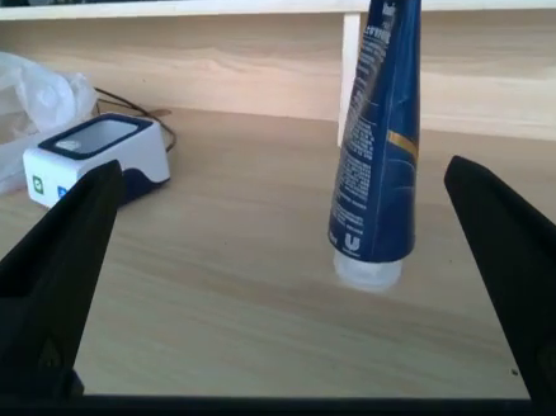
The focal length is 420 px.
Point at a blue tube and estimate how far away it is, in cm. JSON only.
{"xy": [376, 178], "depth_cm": 22.9}
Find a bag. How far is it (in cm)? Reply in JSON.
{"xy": [28, 100], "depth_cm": 59.9}
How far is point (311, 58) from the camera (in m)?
0.574
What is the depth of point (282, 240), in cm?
33.1
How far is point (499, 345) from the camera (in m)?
0.231
